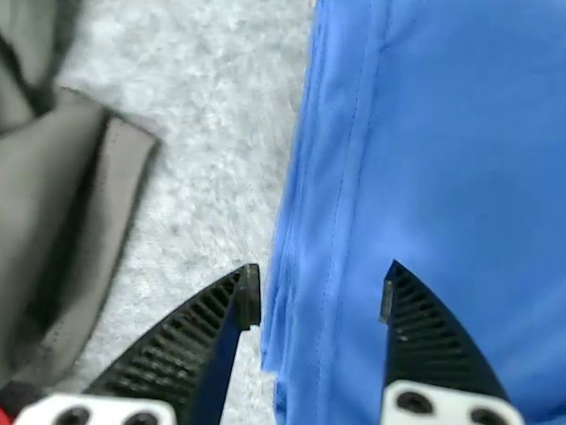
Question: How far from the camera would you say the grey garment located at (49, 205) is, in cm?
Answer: Approximately 12.9 cm.

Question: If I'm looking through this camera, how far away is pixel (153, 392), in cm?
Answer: Approximately 7.9 cm.

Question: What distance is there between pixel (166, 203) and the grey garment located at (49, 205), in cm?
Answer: Approximately 3.6 cm.

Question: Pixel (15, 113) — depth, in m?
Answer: Approximately 0.130 m.

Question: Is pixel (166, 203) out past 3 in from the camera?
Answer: Yes.

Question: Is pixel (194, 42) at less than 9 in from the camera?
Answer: Yes.

